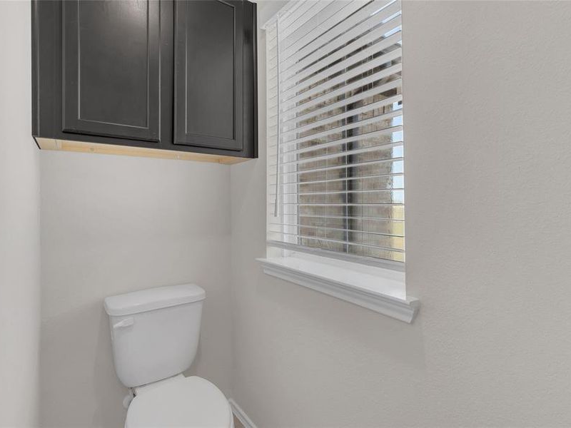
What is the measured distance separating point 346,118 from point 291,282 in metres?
0.68

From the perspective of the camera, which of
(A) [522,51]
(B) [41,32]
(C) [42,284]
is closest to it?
(A) [522,51]

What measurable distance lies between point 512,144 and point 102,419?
6.38ft

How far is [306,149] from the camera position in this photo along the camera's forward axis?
133 centimetres

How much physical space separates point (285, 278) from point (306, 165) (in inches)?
19.7

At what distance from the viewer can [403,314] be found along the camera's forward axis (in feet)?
2.95

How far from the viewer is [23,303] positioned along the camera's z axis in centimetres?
92

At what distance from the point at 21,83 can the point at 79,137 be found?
27 centimetres

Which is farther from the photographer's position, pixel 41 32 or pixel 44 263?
pixel 44 263

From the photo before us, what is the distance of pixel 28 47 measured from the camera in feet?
3.30

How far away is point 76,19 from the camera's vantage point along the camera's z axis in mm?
1122

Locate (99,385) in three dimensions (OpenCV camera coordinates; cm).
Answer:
(-88, 81, 152)

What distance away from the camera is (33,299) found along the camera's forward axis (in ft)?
3.74

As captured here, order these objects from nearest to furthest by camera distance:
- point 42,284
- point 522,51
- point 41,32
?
point 522,51 → point 41,32 → point 42,284

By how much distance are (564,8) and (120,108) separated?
1.29 meters

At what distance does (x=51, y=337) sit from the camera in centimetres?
140

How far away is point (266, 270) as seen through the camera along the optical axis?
4.91 ft

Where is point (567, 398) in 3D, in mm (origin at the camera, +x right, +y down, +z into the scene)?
(541, 354, 637)

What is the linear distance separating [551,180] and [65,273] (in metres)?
1.72

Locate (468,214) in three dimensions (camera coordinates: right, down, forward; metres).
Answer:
(0.43, 0.00, 0.77)

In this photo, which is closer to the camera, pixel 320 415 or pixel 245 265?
pixel 320 415

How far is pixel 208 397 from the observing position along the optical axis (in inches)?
49.3

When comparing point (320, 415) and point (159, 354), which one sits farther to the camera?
point (159, 354)
